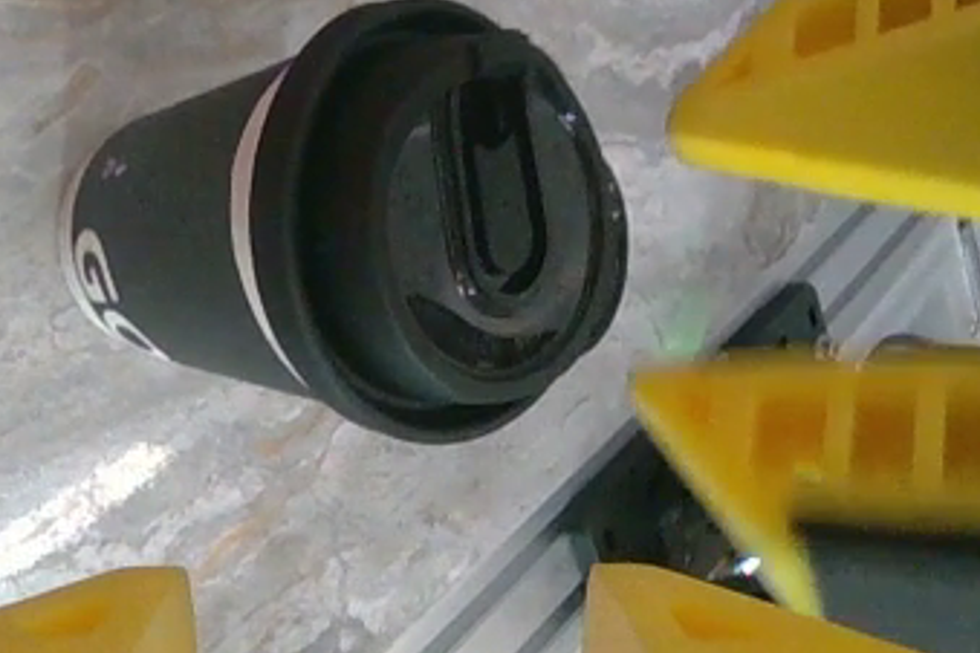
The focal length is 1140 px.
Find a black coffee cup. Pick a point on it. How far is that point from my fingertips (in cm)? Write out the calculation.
Where the fingertips would meet: at (388, 627), depth ≈ 9.3 cm
Black coffee cup: at (374, 226), depth ≈ 19.4 cm
Forward = object depth - fingertip depth = 19.4 - 9.3 = 10.1 cm
Right of the fingertips ≈ -0.1 cm
Down from the fingertips ≈ -3.1 cm
Total distance = sqrt(forward^2 + right^2 + down^2) = sqrt(10.1^2 + (-0.1)^2 + (-3.1)^2) = 10.6 cm
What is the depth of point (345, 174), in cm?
19.8
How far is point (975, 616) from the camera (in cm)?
12.8
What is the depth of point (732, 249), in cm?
50.9
